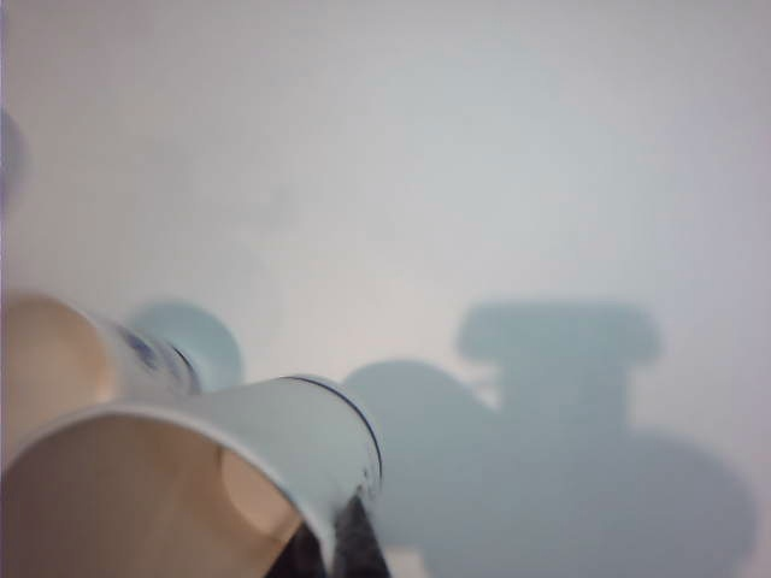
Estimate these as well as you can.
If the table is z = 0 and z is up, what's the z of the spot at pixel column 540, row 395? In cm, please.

0.0 cm.

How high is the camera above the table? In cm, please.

26.3 cm.

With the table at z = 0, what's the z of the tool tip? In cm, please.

16.6 cm.

